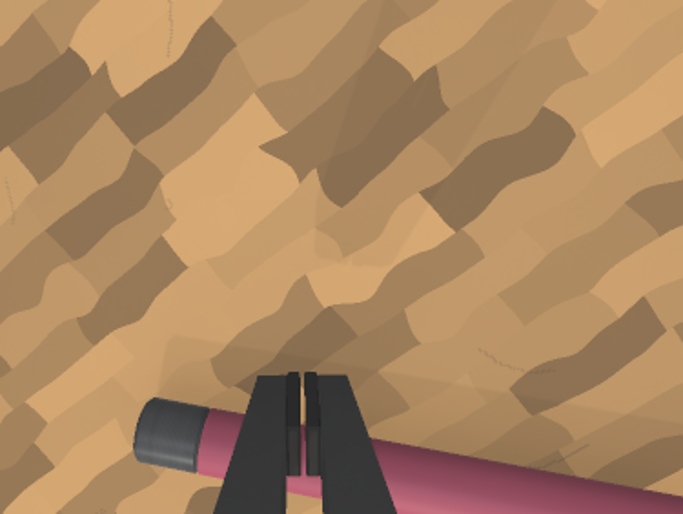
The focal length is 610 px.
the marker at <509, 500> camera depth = 0.125 meters.
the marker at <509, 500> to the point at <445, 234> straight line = 0.054 meters.
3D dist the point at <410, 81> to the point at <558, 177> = 0.034 meters.
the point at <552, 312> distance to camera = 0.130 meters.
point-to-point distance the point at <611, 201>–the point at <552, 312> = 0.025 meters.
